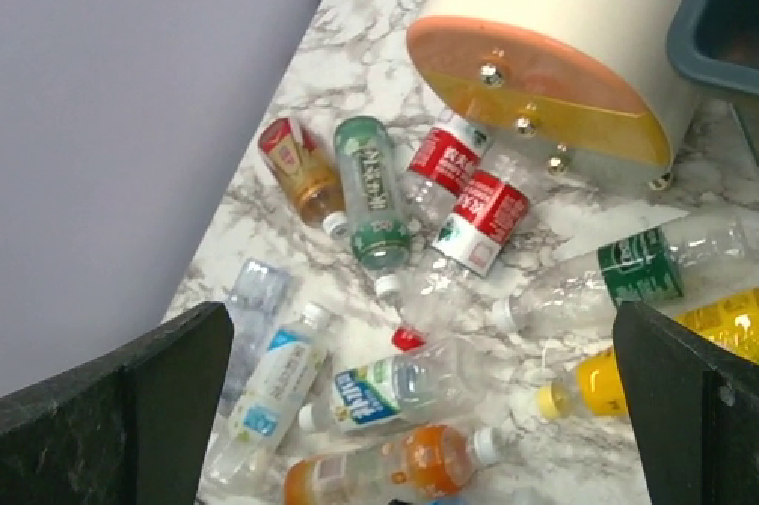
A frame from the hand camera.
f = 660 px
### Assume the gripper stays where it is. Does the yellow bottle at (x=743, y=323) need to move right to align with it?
No.

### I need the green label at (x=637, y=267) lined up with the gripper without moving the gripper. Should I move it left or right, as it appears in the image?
Left.

